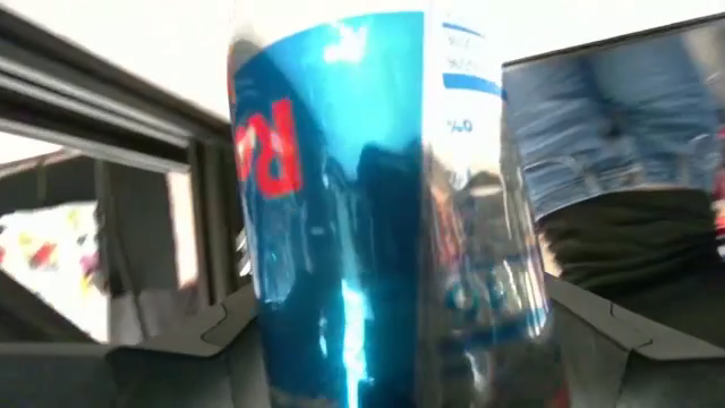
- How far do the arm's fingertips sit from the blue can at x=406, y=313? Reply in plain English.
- The separation between the fingertips and the blue can at x=406, y=313 measures 51 millimeters.
